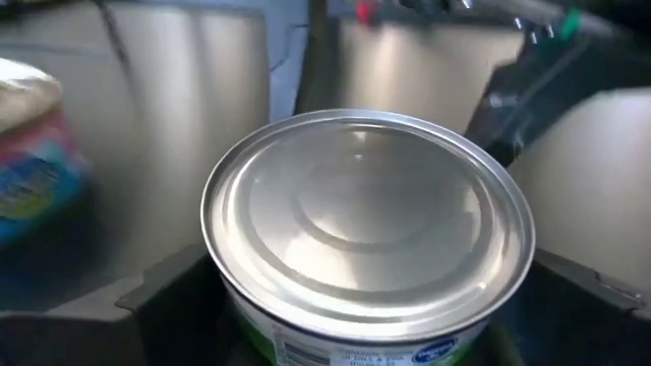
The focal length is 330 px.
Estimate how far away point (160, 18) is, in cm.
43.9
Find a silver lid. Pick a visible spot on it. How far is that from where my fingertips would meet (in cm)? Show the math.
Where the fingertips would meet: pixel (358, 243), depth ~ 11.0 cm
Silver lid: pixel (366, 224), depth ~ 8.1 cm
Ahead = object depth - fingertip depth = 8.1 - 11.0 = -2.9 cm
Right of the fingertips ~ -0.1 cm
Down from the fingertips ~ -1.0 cm
Total distance = sqrt(ahead**2 + right**2 + down**2) = sqrt((-2.9)**2 + (-0.1)**2 + (-1.0)**2) = 3.1 cm
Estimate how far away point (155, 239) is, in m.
0.133
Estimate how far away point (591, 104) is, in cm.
27.1
